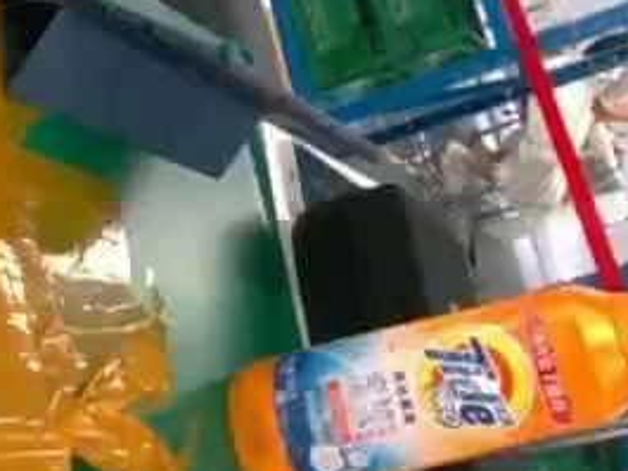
[INFO] range delta the surface at (375, 254) minus the surface at (463, 384): 9.4 inches
[INFO] the surface at (382, 396) depth: 24.2 inches
[INFO] measured depth of the surface at (562, 405): 23.1 inches
